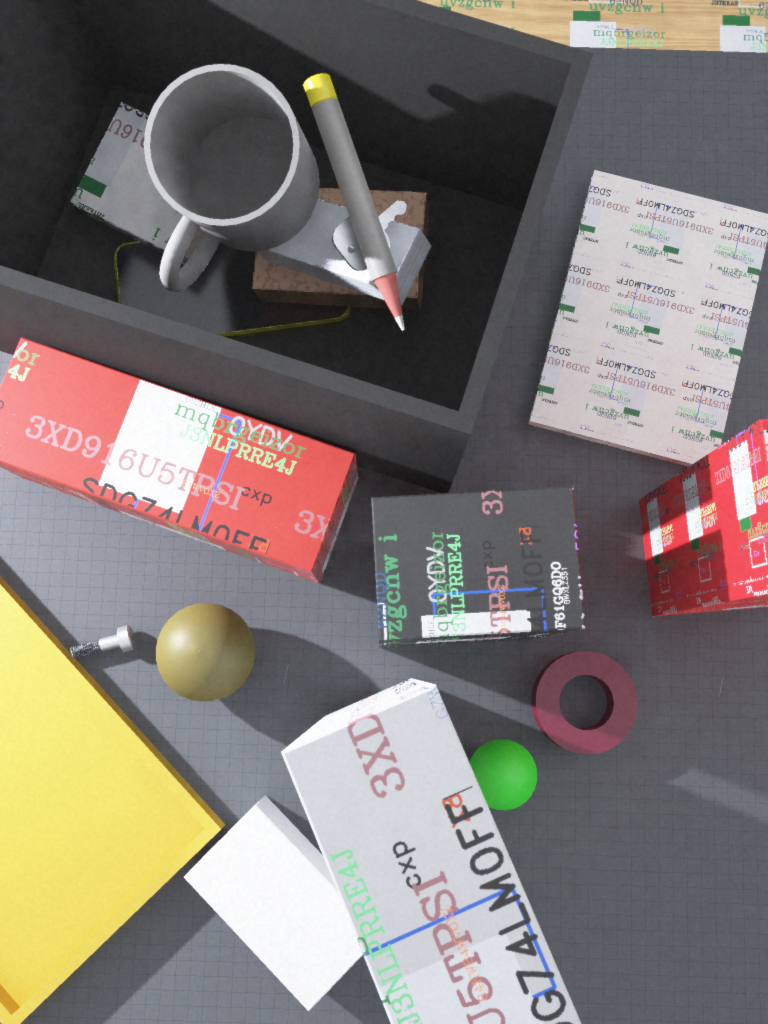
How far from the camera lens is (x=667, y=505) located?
590 millimetres

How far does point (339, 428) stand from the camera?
564mm

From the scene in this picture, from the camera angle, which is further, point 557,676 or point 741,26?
point 741,26

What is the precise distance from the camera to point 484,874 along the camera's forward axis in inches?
13.51

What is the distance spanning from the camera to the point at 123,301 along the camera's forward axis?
2.162 ft

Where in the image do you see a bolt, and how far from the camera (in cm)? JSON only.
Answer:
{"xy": [107, 643], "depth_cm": 62.7}

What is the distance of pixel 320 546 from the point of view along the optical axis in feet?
1.878

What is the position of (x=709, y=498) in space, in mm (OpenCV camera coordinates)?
(160, -7, 516)

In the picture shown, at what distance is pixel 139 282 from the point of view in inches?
26.02

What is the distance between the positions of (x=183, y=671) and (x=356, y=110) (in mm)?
341

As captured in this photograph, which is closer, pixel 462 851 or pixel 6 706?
pixel 462 851

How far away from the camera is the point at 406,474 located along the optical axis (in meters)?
0.630

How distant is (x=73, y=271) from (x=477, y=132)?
0.880 feet

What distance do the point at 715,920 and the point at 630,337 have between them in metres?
0.353

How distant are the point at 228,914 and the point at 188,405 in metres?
0.278

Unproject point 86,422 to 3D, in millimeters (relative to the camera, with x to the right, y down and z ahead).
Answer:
(-165, -50, 582)

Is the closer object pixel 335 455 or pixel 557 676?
pixel 335 455

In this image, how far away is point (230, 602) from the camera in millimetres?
642
